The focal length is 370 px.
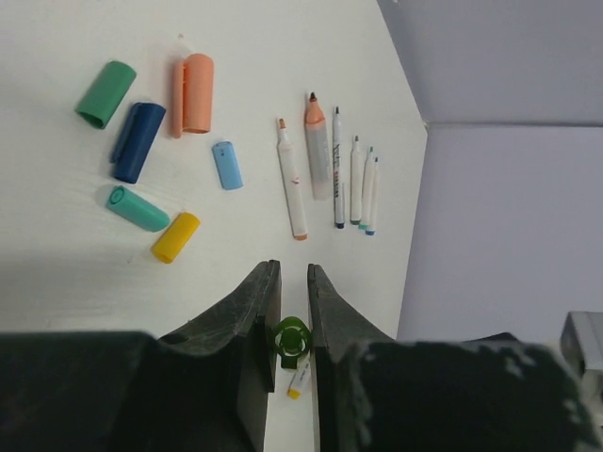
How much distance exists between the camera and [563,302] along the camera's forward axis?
0.74 meters

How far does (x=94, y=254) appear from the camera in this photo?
0.565 feet

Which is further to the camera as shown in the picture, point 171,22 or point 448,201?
point 448,201

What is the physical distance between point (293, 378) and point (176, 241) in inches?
9.31

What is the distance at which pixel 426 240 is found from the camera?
0.89 metres

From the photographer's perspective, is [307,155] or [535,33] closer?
[307,155]

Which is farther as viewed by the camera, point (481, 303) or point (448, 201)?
point (448, 201)

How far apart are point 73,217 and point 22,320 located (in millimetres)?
46

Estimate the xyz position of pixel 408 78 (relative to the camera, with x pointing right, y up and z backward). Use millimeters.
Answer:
(193, 284, -689)

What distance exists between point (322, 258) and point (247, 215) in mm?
153

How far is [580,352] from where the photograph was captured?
0.22 metres

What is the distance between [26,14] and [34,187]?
0.212ft

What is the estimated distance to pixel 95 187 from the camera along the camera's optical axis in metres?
0.17

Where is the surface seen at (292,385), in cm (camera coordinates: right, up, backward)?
(-1.3, -16.0, -37.7)

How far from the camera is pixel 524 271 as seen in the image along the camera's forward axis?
2.553ft

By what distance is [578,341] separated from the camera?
0.22 metres

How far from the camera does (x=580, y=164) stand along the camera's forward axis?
2.496ft

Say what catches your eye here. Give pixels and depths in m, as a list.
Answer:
- small green plastic cap (290, 339): 0.114 m
